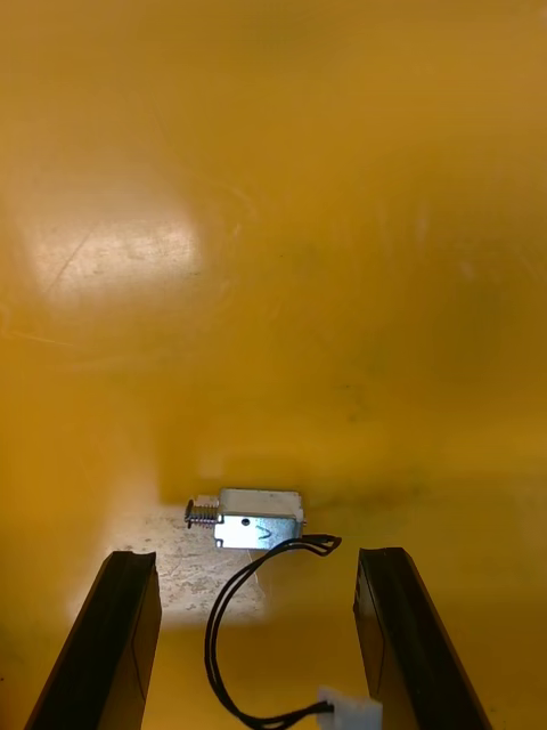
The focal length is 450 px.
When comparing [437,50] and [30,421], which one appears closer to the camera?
[437,50]

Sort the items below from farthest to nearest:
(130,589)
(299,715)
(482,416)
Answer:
(299,715)
(482,416)
(130,589)

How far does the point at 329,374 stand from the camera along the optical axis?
0.108 metres

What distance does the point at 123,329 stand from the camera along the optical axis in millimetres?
107

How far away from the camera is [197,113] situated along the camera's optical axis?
95 millimetres

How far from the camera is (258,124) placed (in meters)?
0.095

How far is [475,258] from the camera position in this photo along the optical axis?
100 millimetres

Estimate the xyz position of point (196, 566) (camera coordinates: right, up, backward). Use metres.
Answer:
(-0.018, -0.058, -0.122)

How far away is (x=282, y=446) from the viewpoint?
0.370 feet

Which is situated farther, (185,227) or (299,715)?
(299,715)

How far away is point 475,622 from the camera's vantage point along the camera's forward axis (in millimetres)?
122

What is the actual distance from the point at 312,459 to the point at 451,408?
0.119 feet

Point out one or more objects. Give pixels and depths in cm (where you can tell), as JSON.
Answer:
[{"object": "thin black lead", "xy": [211, 640], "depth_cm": 12.8}, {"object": "white plug", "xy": [348, 710]}]

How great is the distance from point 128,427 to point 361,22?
0.342ft

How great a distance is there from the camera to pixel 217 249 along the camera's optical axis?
102 mm

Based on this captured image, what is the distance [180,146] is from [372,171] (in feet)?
0.138

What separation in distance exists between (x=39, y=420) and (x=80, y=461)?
0.015 m

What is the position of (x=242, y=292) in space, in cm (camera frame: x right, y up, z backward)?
(-0.5, 1.4, -10.4)
